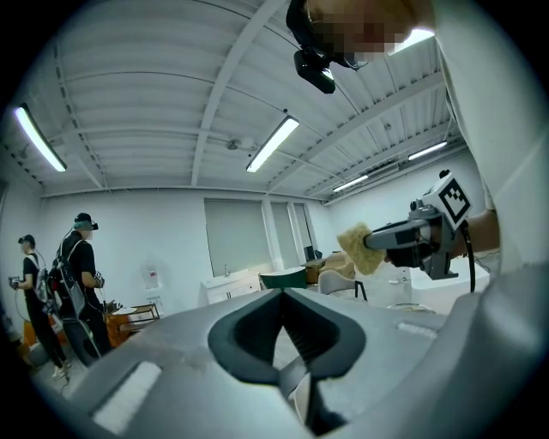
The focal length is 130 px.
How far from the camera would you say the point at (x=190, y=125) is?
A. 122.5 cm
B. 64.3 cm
A
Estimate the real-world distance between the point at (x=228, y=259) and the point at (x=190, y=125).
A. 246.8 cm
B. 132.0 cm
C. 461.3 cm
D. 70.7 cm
A
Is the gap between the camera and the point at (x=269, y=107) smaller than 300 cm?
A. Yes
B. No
A
